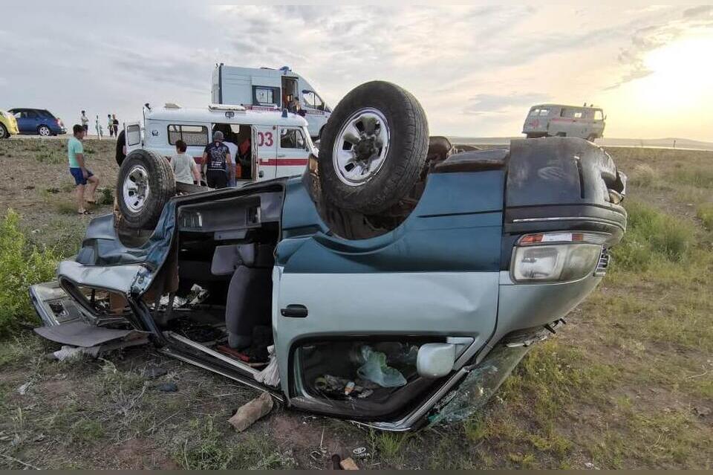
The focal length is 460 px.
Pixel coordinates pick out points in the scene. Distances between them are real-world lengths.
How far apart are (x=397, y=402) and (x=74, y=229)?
8218mm

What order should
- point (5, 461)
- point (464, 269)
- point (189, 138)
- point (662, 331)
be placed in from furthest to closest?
point (189, 138) > point (662, 331) > point (5, 461) > point (464, 269)

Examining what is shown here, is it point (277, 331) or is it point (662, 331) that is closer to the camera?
point (277, 331)

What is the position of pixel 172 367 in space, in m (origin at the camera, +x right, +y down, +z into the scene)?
(-1.40, 0.99, 3.54)

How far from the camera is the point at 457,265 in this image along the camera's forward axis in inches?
79.6

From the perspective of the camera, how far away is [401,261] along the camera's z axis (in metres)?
2.15

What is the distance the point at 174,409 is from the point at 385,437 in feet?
4.48

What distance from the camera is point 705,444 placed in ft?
8.83

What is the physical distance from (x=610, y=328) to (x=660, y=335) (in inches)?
16.6

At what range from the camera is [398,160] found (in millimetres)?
2205

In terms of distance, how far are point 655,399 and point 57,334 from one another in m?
4.57

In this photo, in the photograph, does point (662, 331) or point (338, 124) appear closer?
point (338, 124)

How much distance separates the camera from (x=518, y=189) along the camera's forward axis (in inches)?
77.2

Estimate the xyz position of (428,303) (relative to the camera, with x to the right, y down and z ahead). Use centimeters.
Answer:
(32, 29, 207)

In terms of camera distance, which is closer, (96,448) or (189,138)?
(96,448)

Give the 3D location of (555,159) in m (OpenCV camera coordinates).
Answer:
(0.84, -0.33, 1.96)

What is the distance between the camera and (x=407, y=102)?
7.38 feet

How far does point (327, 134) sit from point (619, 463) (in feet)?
7.90

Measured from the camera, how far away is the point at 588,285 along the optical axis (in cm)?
205

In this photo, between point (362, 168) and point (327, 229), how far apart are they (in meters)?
0.37

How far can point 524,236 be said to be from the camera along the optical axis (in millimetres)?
1917

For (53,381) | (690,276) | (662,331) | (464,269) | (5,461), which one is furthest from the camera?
(690,276)

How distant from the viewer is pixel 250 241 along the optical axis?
311 cm
